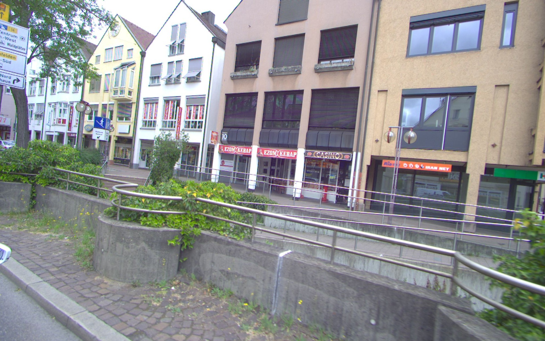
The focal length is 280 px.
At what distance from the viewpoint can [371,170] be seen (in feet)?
55.4

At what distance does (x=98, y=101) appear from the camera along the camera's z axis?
33.0 meters

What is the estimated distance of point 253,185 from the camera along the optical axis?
18223mm

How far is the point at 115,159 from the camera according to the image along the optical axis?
35.1m

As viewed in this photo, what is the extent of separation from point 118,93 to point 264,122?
19.8 meters

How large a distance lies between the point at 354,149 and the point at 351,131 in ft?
3.47

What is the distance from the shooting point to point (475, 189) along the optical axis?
1220 cm

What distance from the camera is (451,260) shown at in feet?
29.1

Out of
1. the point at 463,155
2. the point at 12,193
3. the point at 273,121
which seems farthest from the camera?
the point at 273,121

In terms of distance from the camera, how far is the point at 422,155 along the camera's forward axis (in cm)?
1339

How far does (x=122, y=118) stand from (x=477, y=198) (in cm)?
3308

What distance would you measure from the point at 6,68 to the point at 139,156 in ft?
61.0

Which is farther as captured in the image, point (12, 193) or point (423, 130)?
point (423, 130)

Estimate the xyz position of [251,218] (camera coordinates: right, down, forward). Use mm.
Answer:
(-1185, 2140, 15270)

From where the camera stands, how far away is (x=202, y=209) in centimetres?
386

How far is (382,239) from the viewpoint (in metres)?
11.0

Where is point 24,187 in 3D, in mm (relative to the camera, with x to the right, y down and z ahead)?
(-4982, 189, 5609)

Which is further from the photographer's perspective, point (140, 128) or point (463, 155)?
point (140, 128)

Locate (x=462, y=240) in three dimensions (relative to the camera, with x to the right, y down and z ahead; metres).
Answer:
(6.50, 2.07, 9.65)

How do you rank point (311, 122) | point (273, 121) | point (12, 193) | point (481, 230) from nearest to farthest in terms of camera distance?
point (12, 193) → point (481, 230) → point (311, 122) → point (273, 121)

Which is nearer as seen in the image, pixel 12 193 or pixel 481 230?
pixel 12 193

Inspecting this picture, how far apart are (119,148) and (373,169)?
3540 centimetres

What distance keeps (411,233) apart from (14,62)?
1653 centimetres
